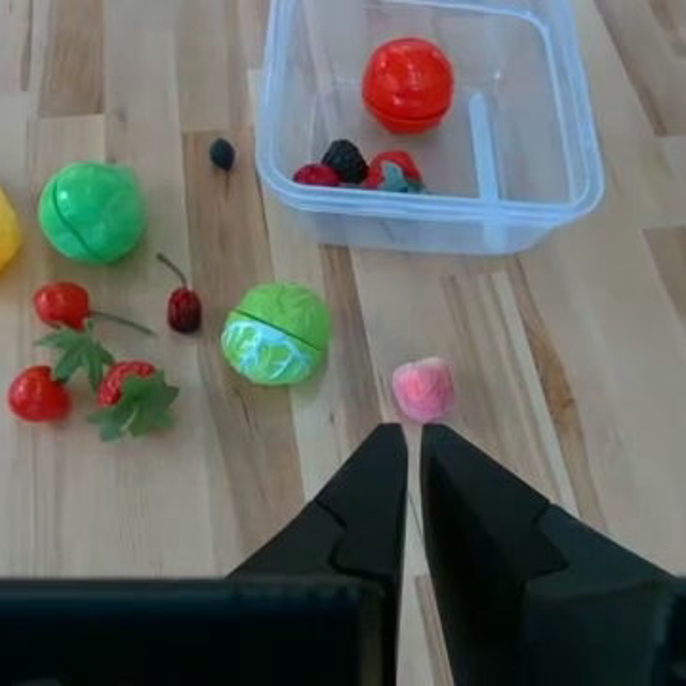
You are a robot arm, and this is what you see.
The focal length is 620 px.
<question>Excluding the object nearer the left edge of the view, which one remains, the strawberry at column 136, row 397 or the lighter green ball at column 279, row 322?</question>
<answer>The lighter green ball.</answer>
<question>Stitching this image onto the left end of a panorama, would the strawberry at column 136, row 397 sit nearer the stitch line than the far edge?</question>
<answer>No.</answer>
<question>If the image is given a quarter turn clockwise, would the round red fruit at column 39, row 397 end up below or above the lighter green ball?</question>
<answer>Above.</answer>
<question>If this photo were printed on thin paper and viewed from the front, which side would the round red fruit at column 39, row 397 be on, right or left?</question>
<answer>Left.</answer>
